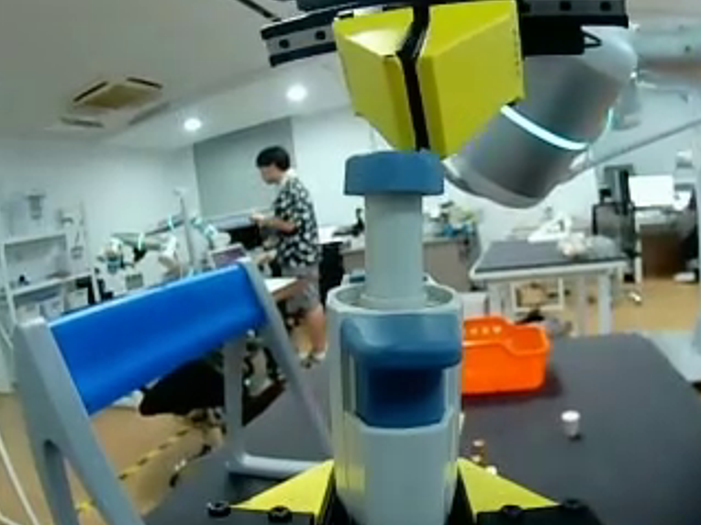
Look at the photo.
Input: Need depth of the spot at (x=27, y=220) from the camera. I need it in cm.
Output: Estimated at 394.2 cm.
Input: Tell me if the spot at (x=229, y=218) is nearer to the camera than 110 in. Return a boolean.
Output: false
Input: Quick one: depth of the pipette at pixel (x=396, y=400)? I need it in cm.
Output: The depth is 8.1 cm.
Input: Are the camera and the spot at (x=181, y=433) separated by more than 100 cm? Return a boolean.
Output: true
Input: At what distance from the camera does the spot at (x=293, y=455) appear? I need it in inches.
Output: Roughly 23.2 in from the viewpoint.
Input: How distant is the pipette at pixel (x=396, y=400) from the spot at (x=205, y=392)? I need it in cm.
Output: It's about 185.3 cm.
